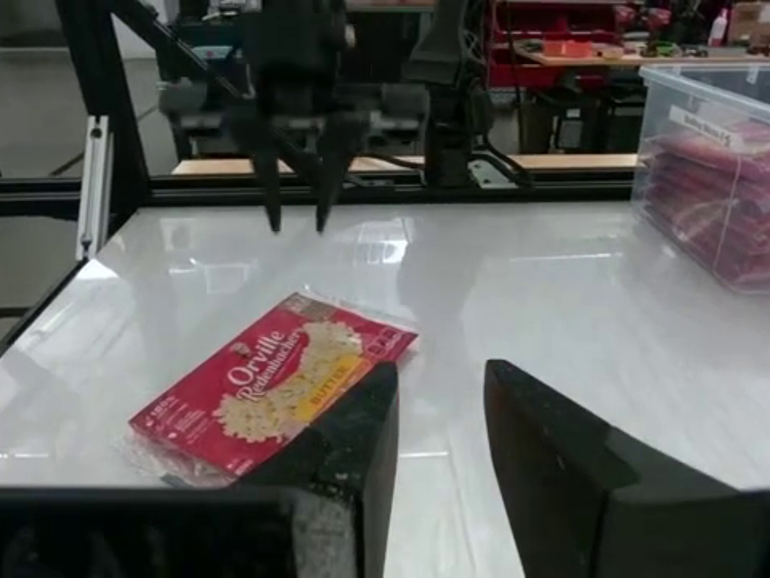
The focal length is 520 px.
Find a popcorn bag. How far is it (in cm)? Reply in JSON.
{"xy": [246, 402], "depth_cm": 29.9}
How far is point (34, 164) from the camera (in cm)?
287.4
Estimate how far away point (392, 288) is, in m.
0.435
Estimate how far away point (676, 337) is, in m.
0.379
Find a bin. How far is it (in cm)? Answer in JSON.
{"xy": [765, 185], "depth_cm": 38.5}
